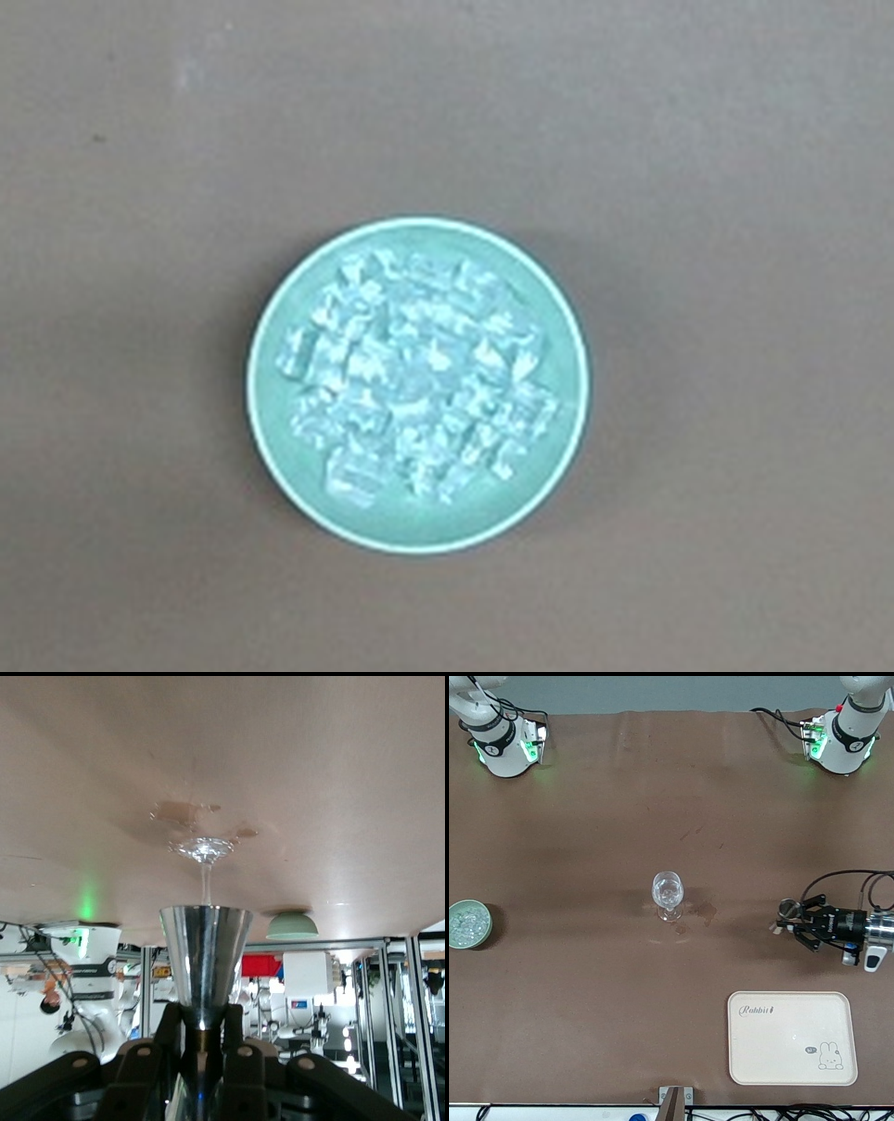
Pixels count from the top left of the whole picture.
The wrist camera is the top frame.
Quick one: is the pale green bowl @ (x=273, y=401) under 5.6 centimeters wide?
no
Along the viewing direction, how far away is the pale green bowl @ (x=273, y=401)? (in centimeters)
It's about 57.2 centimeters away.
